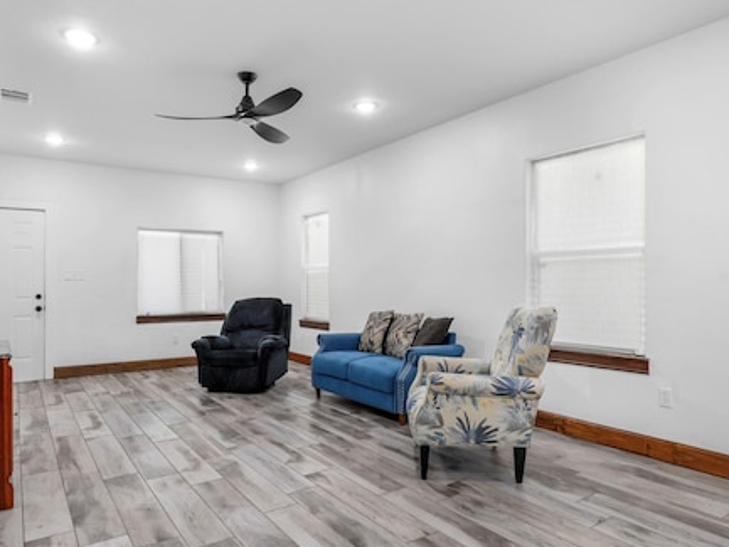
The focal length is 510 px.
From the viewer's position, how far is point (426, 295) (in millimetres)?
5104

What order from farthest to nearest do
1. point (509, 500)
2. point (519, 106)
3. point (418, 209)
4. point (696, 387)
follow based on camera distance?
point (418, 209) > point (519, 106) > point (696, 387) > point (509, 500)

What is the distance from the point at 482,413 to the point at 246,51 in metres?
2.68

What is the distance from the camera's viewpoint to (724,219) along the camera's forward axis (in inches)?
126

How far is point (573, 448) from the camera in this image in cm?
363

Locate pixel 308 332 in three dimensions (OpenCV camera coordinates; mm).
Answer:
(-771, 799, 6901)

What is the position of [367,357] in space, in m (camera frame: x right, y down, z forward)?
(0.01, 0.77, 4.68)

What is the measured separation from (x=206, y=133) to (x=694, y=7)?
12.9 feet

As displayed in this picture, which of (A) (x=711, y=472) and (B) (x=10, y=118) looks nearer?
(A) (x=711, y=472)

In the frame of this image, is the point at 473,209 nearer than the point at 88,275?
Yes

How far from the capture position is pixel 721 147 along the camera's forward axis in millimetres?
3220

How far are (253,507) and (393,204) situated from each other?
366 centimetres

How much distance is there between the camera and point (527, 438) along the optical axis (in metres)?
2.94

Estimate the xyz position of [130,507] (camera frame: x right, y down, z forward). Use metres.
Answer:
(-1.20, 1.19, 2.52)

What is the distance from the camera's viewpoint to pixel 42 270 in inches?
226

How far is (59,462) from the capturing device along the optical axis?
10.3 ft

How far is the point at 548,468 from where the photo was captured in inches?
127

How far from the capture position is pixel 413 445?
11.9 feet

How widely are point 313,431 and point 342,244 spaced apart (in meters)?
2.86

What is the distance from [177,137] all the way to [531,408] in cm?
416

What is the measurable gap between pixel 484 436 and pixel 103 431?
2.80 m

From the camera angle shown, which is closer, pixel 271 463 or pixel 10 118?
pixel 271 463

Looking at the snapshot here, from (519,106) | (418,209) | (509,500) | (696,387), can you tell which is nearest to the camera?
(509,500)
